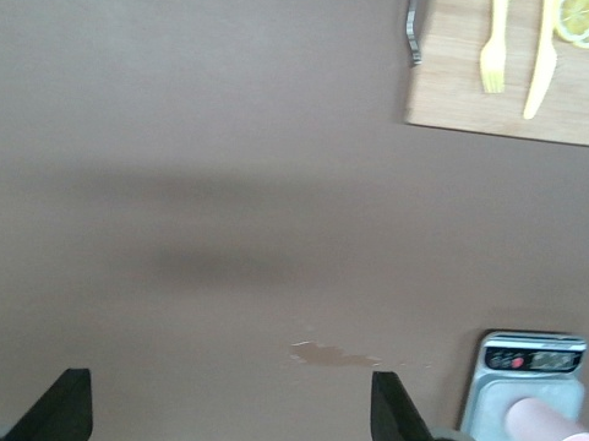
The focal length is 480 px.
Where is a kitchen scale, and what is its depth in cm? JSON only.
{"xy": [519, 365], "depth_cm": 58.3}
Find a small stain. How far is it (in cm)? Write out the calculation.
Location: (310, 353)
Opposite edges: (290, 350), (380, 362)
Apparent span = √((380 − 290)² + (362 − 350)²) = 91 px
Physical span ≈ 11.4 cm
Depth = focal length × physical span / apparent span = 480 × 11.4 / 91 = 60.1 cm
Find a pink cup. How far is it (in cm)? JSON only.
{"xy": [544, 433], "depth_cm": 51.9}
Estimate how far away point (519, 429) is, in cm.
55.2
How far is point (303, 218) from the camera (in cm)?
52.2
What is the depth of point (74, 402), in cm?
13.7
